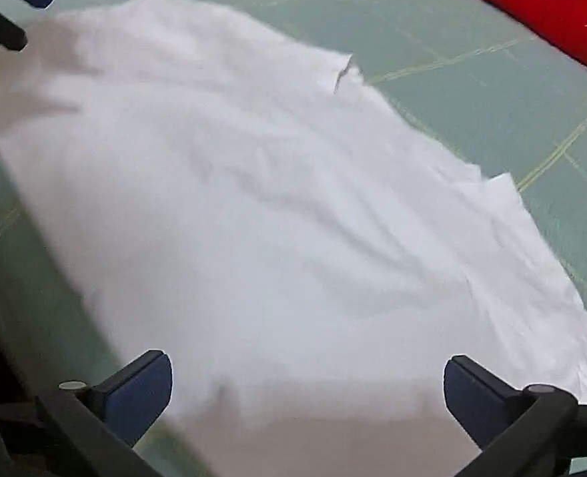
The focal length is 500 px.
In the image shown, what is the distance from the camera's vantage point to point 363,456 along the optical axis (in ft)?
0.712

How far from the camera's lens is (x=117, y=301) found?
0.239 meters

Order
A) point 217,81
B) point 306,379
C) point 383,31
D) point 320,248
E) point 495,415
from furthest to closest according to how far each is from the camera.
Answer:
point 383,31 → point 217,81 → point 320,248 → point 306,379 → point 495,415

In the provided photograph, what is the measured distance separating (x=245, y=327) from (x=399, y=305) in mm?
89

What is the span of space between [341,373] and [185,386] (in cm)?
7.7

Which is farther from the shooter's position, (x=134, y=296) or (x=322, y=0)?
(x=322, y=0)

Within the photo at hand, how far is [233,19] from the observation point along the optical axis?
1.427ft

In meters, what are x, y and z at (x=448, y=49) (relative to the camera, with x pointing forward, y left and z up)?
(0.528, -0.178, 0.220)

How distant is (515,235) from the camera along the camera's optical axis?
334 mm

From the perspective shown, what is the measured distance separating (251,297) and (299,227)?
57 mm

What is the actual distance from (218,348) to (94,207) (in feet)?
0.362

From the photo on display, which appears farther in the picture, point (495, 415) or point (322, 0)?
point (322, 0)

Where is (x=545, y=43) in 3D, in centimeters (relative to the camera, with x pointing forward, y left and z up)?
(67.0, -39.5, 31.2)

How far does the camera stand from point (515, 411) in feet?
0.327

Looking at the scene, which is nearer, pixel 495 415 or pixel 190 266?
pixel 495 415

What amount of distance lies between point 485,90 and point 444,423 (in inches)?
14.80

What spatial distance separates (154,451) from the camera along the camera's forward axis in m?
0.199

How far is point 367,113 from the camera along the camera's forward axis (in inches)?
15.00

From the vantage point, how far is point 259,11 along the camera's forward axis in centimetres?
46.9

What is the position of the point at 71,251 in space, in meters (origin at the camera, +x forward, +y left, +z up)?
(0.249, 0.120, -0.007)

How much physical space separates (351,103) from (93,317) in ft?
0.851

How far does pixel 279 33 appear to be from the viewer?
17.13 inches

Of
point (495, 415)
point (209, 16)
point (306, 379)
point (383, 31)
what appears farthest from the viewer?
point (383, 31)
